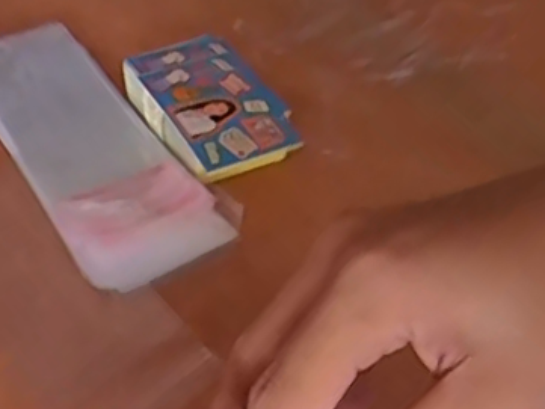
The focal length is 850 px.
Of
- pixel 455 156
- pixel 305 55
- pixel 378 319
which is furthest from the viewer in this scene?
pixel 305 55

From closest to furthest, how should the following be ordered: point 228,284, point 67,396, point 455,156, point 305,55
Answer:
point 67,396 < point 228,284 < point 455,156 < point 305,55

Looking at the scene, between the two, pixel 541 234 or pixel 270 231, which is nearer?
pixel 541 234

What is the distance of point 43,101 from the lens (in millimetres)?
523

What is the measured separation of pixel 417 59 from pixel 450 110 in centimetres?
5.2

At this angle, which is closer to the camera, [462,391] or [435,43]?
[462,391]

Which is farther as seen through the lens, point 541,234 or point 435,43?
point 435,43

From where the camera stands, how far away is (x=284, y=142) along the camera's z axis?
1.553 feet

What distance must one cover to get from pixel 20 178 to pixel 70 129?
0.158ft

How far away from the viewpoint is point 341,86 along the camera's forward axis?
22.37 inches

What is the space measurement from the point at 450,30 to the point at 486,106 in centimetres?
9.4

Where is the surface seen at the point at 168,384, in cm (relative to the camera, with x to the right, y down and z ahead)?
(-4.6, 8.0, 37.7)

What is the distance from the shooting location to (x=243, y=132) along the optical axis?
0.471 metres

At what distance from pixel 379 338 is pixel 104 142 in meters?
0.318

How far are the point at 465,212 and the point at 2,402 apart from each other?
0.232m

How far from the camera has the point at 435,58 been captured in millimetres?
597

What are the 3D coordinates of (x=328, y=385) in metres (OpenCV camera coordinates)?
(0.014, 0.046, 0.218)

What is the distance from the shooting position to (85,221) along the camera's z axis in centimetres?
45.2

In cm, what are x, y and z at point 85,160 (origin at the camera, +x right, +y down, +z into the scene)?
(-10.8, -2.5, 48.8)

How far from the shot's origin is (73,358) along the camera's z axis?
38.7cm

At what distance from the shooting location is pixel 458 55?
601 mm

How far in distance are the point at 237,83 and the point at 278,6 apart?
0.524 ft

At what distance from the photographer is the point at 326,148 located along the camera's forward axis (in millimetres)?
523
